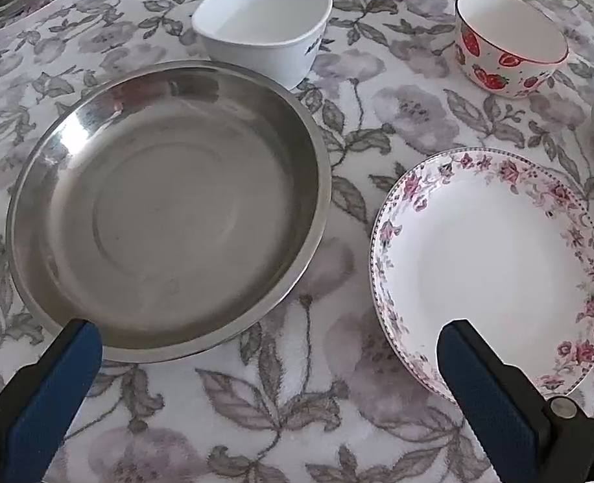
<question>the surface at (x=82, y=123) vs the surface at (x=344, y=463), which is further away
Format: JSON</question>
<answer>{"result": "surface at (x=82, y=123)"}</answer>
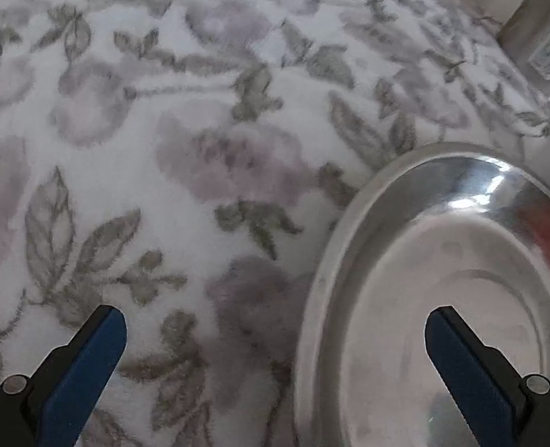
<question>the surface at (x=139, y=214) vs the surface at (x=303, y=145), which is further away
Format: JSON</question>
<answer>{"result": "surface at (x=303, y=145)"}</answer>
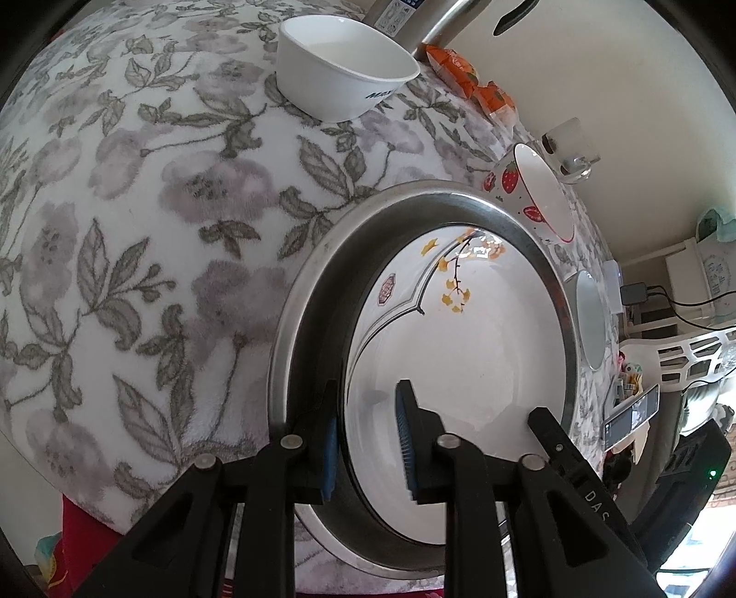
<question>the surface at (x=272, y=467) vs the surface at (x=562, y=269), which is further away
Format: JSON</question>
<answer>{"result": "surface at (x=562, y=269)"}</answer>
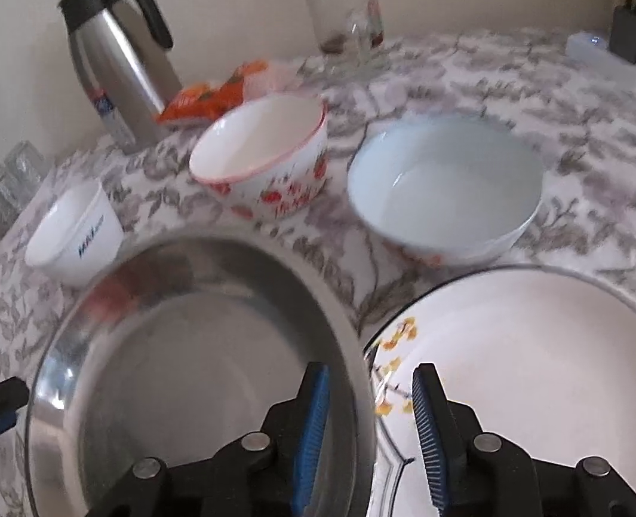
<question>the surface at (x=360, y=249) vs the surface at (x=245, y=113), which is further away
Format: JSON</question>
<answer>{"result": "surface at (x=245, y=113)"}</answer>
